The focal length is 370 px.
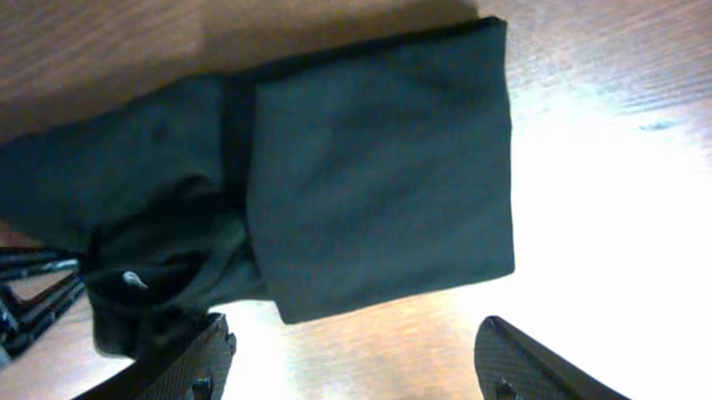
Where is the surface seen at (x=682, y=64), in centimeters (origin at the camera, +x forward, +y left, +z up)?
(21.2, -18.8, 7.8)

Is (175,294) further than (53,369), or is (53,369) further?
(53,369)

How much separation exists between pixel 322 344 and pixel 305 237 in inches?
5.35

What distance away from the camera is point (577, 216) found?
25.5cm

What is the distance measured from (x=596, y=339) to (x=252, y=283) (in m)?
0.28

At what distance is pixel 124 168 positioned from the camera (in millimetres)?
233

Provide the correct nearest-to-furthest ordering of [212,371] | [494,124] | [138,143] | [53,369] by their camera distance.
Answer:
1. [212,371]
2. [494,124]
3. [138,143]
4. [53,369]

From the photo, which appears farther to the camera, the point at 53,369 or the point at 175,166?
the point at 53,369

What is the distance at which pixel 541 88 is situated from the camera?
0.717 ft

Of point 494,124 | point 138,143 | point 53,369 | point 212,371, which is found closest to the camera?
point 212,371

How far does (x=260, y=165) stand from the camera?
211 millimetres

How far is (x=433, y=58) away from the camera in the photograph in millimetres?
197

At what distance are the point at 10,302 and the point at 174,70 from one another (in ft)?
0.59

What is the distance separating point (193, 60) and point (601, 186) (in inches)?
10.75

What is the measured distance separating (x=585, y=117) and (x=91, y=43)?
301mm

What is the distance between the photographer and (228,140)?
0.755ft

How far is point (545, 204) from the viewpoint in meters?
0.25

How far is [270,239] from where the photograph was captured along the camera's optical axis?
0.727 ft

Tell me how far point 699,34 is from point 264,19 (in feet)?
0.80

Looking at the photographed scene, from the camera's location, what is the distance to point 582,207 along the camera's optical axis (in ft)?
0.83

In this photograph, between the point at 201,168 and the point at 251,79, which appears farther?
the point at 201,168

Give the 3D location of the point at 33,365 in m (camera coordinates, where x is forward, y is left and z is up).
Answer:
(0.332, 0.298, -0.153)

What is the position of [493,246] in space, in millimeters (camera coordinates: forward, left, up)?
(230, -86, -29)
